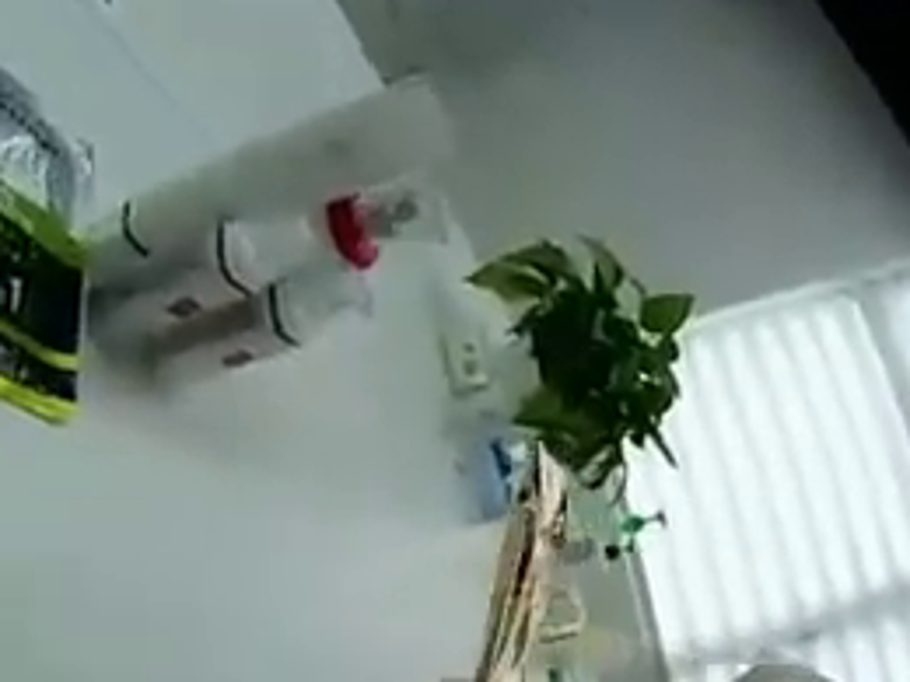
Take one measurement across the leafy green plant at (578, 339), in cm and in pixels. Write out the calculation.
True size: about 38.6 cm
Endpoints: (488, 259), (666, 417)
Apparent size = sqrt((666 - 488)^2 + (417 - 259)^2) = 238 px
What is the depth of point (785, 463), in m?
2.272
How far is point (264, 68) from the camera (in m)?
0.642
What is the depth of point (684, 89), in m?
2.834
